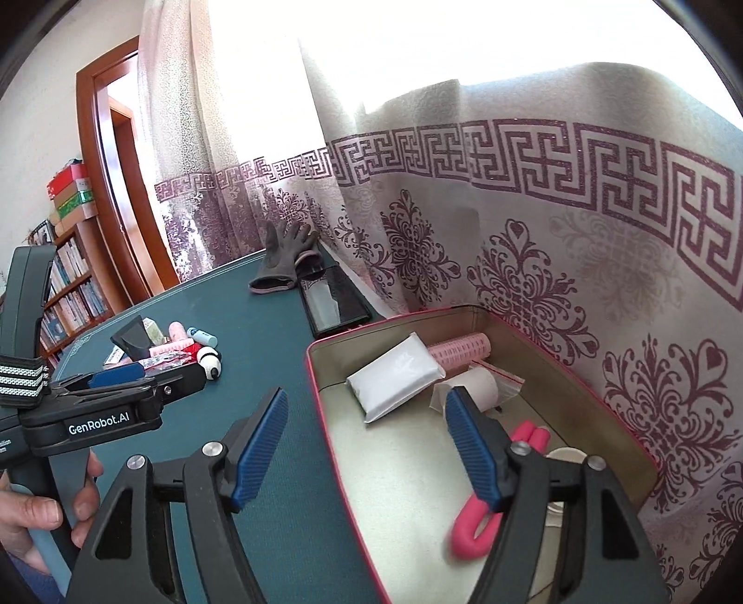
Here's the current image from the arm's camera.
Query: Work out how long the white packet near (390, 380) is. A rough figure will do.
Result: 7 centimetres
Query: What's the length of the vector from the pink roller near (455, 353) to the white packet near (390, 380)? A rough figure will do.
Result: 7 centimetres
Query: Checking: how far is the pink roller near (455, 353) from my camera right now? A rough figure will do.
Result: 26 centimetres
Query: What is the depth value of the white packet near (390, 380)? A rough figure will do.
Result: 23 centimetres
